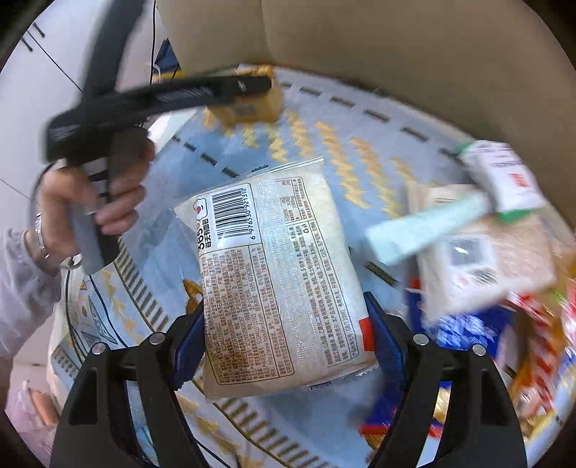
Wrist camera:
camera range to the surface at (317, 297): 3.7 inches
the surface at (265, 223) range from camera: 4.3 inches
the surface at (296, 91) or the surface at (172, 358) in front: the surface at (172, 358)
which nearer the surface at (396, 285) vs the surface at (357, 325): the surface at (357, 325)
